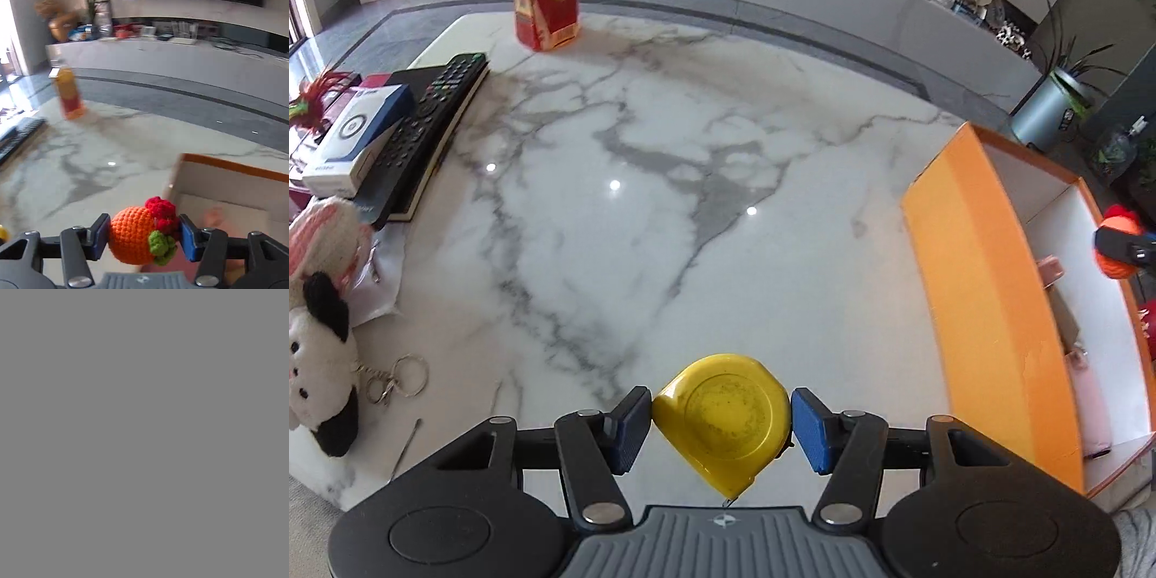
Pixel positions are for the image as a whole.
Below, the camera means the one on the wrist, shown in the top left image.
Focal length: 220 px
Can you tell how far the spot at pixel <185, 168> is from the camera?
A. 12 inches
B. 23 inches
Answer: A.
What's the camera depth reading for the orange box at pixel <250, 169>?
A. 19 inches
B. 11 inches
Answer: B.
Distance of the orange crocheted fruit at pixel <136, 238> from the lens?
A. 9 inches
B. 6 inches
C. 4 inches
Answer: C.
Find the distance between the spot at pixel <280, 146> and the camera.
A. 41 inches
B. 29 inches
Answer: A.
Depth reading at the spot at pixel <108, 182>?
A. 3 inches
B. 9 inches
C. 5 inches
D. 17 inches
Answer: D.
